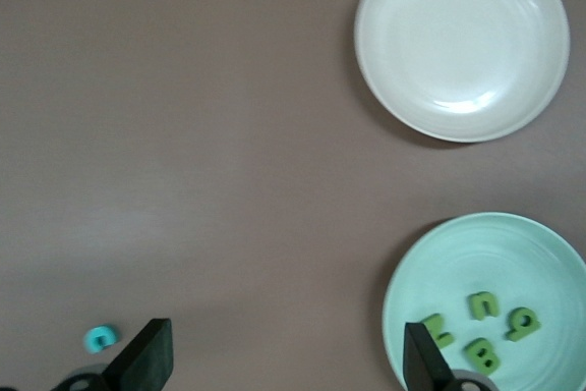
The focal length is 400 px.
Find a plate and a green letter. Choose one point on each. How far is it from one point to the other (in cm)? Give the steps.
Plate: pixel (463, 35), depth ≈ 39.0 cm
Green letter: pixel (480, 354), depth ≈ 37.0 cm
Offset across the image ≈ 31.0 cm
Depth offset = 39.0 − 37.0 = 2.0 cm
Distance = √(offset across the image² + depth offset²) = √(31.0² + 2.0²) = 31.1 cm
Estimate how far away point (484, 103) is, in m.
0.39
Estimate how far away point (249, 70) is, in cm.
39.1
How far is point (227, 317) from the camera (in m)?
0.38
